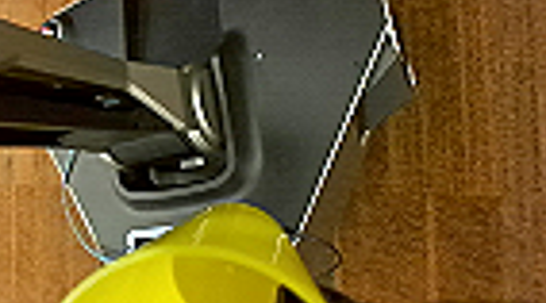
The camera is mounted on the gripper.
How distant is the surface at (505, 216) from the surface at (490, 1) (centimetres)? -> 39.4 centimetres
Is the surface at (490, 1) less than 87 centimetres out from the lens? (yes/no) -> yes
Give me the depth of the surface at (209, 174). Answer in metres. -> 0.531 metres
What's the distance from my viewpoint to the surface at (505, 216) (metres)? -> 0.654 metres
